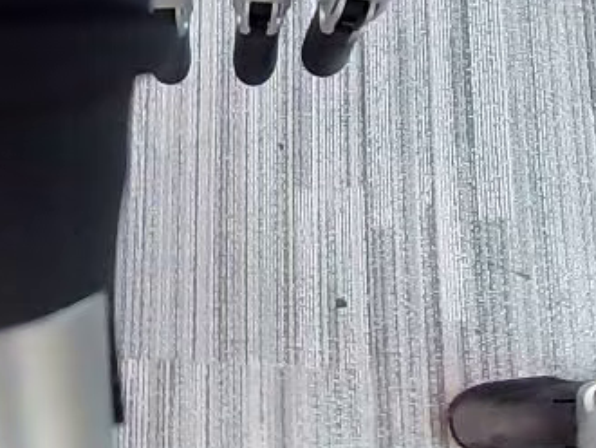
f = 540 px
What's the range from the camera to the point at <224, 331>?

Maybe 611 mm.

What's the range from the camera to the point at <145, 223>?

Maybe 655 mm.

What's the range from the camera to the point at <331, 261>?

Maybe 600 mm.

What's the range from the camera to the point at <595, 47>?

Maybe 583 mm.

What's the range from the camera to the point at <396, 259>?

Maybe 587 mm.

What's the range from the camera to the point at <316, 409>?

Maybe 581 mm.

